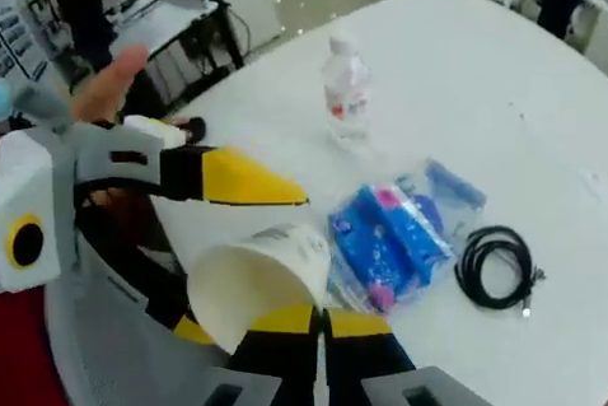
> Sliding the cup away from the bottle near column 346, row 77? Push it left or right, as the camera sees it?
left
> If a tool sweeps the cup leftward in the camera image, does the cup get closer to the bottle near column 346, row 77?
no
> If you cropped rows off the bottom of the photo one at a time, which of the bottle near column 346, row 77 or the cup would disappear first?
the cup
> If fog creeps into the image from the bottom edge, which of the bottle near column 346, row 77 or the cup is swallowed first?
the cup
